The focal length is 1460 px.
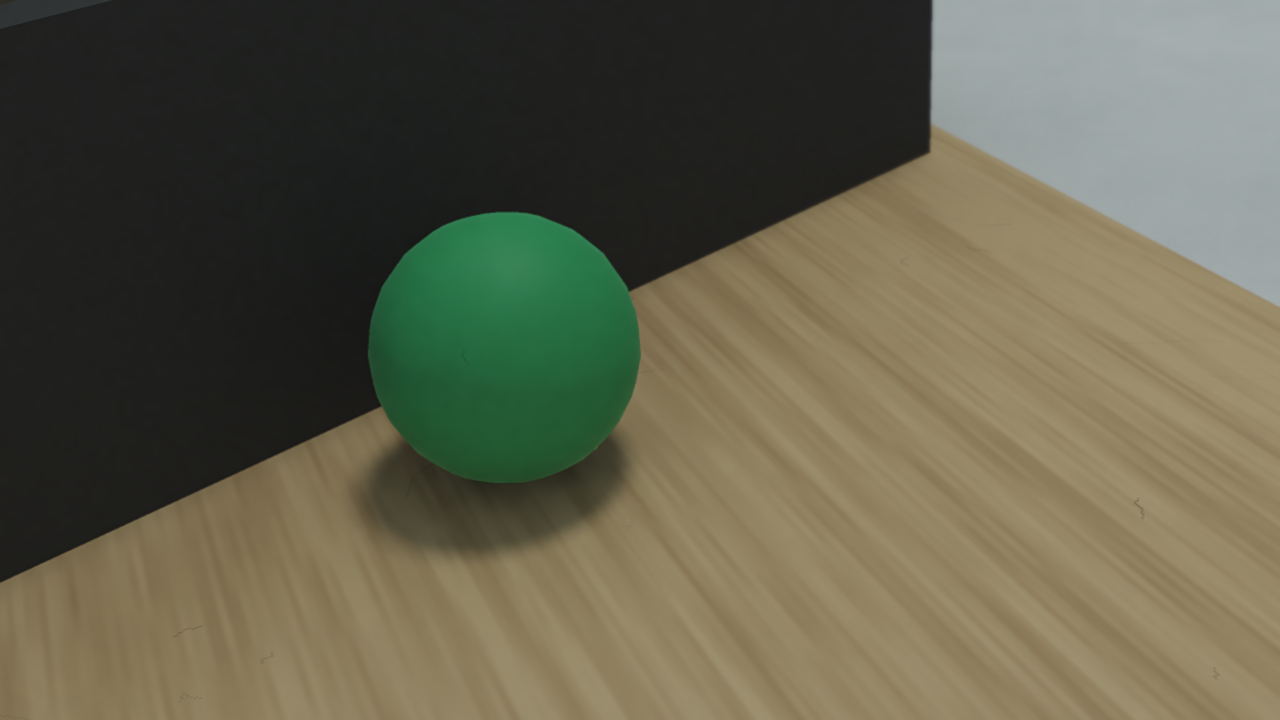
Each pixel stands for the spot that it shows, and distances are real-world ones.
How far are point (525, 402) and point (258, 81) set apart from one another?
61 millimetres

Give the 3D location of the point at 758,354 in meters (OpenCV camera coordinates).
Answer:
(0.020, -0.001, 0.248)

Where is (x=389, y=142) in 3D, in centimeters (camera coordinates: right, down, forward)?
(-3.9, -3.4, 22.8)

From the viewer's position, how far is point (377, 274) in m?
0.234

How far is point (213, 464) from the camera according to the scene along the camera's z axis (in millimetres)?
226

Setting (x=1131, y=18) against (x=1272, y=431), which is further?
(x=1131, y=18)

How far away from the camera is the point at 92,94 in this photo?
19.5 centimetres

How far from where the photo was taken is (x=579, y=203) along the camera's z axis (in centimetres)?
25.8

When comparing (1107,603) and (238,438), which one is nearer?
(1107,603)

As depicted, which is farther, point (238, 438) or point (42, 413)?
point (238, 438)

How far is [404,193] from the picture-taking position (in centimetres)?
23.3

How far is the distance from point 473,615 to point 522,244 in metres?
0.051

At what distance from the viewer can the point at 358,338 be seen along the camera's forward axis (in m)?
0.236

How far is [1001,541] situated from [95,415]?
12.9 cm

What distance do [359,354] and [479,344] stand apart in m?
0.048

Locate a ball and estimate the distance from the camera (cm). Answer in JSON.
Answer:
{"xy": [504, 347], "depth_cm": 19.6}

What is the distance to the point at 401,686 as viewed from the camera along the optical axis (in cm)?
18.3

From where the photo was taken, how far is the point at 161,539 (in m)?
0.215
